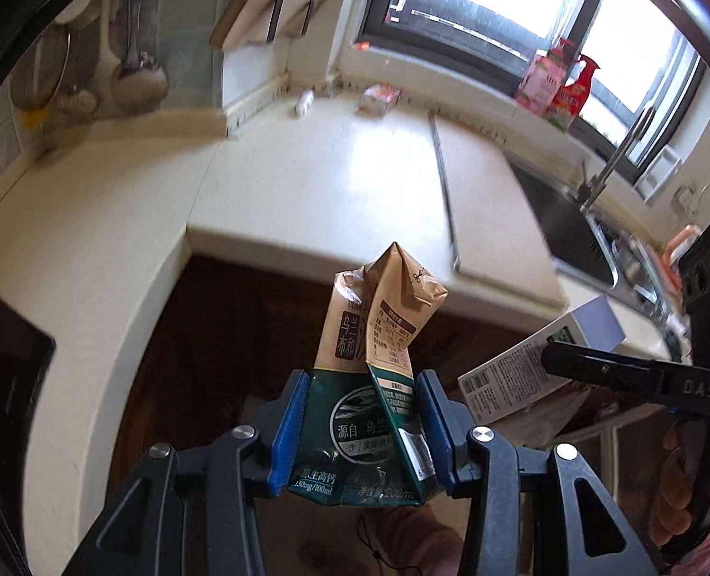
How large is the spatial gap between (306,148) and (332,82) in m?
0.282

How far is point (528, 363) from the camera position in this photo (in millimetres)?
142

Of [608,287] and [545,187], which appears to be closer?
[608,287]

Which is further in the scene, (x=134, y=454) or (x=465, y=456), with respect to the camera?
(x=134, y=454)

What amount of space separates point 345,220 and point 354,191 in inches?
2.10

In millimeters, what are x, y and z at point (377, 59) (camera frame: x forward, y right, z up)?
(520, 48, 527)

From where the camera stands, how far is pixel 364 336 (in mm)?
117

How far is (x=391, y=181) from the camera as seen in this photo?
35.0 centimetres

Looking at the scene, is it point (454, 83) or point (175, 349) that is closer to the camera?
point (175, 349)

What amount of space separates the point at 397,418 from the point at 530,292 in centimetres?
26.0

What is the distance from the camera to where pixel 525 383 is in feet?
0.462

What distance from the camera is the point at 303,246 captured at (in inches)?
10.13

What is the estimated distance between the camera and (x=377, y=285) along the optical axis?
4.88 inches

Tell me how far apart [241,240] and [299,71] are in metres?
0.469

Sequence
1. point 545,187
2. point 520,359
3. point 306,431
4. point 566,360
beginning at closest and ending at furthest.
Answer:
point 306,431 < point 566,360 < point 520,359 < point 545,187

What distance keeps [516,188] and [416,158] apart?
186mm

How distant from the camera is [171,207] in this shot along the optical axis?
0.255 metres

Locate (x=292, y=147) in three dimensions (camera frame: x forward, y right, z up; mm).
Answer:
(356, -83, 189)

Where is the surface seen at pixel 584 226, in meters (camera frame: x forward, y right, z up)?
(0.550, 0.569, 0.162)

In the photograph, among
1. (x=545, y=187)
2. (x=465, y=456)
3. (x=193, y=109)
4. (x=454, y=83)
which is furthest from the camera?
(x=545, y=187)

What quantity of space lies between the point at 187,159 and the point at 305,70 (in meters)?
0.351

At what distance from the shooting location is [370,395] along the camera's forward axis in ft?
0.342

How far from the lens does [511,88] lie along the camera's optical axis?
1.917ft
